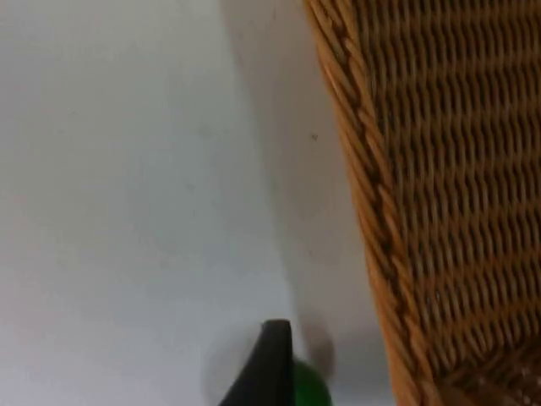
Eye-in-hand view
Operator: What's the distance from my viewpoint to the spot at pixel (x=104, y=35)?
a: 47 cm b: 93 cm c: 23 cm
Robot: c
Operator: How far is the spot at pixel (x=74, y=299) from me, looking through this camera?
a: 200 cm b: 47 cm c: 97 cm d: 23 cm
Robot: d
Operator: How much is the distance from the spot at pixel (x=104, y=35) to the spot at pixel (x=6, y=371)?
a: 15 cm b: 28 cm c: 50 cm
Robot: a
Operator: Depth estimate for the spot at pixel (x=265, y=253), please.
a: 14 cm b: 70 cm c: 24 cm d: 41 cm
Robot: c
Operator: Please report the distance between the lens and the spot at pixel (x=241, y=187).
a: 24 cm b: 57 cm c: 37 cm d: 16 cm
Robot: a
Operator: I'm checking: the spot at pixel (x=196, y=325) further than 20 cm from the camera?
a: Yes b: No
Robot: a
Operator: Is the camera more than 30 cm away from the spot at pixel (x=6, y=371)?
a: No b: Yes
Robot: a
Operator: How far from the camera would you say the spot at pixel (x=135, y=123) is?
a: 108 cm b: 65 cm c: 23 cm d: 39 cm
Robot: c
